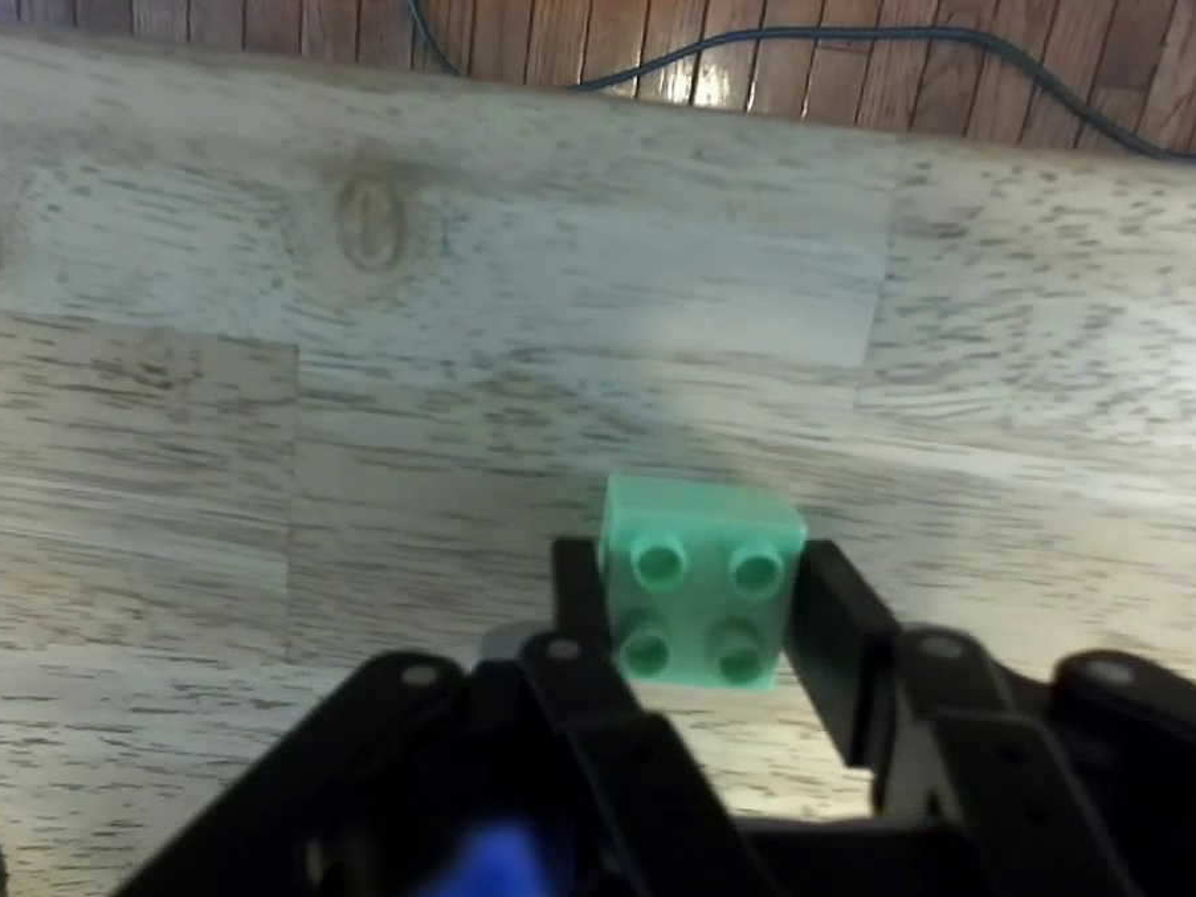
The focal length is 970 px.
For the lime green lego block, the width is 3 centimeters.
